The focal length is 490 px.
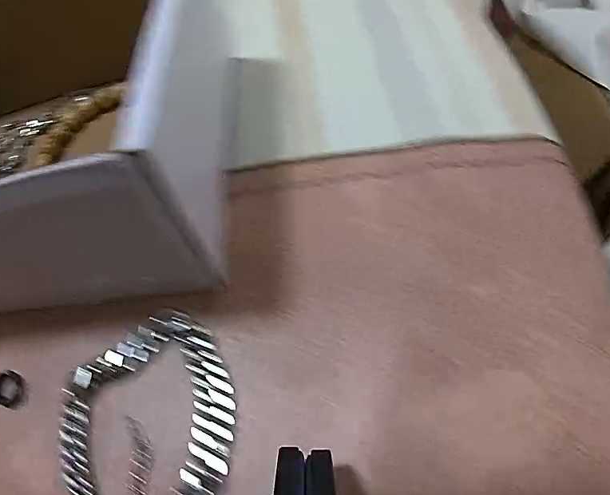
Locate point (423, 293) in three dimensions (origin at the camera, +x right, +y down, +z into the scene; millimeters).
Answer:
(37, 14, 151)

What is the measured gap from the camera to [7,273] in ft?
0.442

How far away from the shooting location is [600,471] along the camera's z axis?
0.118 meters

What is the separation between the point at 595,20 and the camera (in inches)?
20.76

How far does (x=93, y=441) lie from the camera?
0.138 meters

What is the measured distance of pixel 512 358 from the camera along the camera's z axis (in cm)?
13.8

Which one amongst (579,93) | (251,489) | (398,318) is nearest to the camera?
(251,489)

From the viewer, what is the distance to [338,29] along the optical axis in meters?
0.218

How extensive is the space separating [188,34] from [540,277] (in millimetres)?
134

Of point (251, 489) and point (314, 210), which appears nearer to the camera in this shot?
point (251, 489)

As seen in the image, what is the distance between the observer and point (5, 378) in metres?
0.150

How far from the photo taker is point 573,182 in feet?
0.553

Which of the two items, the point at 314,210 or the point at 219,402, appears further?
the point at 314,210

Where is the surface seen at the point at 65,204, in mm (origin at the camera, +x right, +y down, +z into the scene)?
(-57, -12, 108)

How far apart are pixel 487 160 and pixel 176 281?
0.119 meters

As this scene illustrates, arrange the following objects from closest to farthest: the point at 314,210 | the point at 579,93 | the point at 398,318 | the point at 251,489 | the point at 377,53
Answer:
the point at 251,489 → the point at 398,318 → the point at 314,210 → the point at 377,53 → the point at 579,93

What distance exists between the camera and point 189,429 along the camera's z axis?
13.7 centimetres

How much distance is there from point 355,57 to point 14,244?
156mm

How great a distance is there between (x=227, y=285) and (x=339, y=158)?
0.062 meters

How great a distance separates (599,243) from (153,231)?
0.487 ft

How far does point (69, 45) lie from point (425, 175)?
16.4cm

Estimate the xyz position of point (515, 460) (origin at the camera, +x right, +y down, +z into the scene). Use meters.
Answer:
(0.062, 0.059, 0.123)

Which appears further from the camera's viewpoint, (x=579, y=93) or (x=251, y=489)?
(x=579, y=93)
